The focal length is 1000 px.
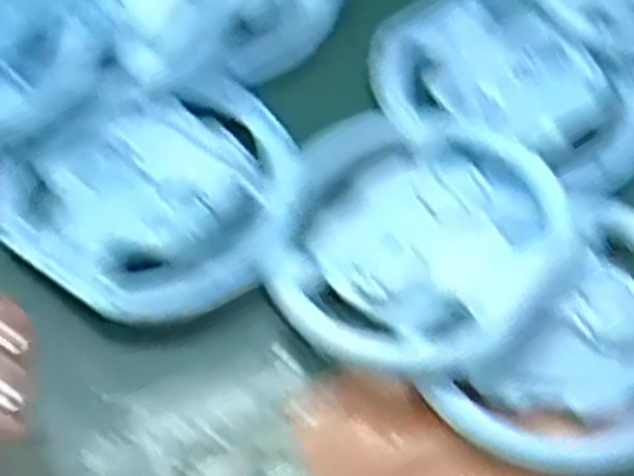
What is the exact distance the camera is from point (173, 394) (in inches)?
12.82

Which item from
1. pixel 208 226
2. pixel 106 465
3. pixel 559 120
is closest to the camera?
pixel 106 465

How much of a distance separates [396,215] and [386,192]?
1.3 centimetres

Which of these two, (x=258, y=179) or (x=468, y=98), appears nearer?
(x=258, y=179)

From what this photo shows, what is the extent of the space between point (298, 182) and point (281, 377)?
7.2 centimetres

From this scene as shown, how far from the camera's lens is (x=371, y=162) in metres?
0.374

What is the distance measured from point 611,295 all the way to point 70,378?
7.21 inches

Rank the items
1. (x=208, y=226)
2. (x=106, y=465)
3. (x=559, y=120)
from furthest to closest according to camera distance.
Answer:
(x=559, y=120) → (x=208, y=226) → (x=106, y=465)

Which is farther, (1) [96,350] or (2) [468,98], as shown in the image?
(2) [468,98]

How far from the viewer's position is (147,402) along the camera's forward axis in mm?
324

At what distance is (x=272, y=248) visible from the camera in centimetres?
34.4

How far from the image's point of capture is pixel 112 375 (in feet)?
1.081

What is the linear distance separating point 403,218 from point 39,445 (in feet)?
0.466

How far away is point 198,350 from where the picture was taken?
33.4cm

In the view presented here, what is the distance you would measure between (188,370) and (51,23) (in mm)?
138

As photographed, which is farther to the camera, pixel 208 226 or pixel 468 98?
pixel 468 98

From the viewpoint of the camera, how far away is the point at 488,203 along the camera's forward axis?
35.3 cm

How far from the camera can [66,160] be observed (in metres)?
0.362

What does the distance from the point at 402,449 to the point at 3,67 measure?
195 millimetres

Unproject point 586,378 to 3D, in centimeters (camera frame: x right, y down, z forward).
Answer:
(8.9, 4.6, 33.2)

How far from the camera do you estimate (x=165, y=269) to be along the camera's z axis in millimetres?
339

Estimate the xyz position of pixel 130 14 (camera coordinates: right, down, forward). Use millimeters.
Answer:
(-69, -83, 374)

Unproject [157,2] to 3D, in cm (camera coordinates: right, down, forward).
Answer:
(-6.0, -8.9, 37.8)
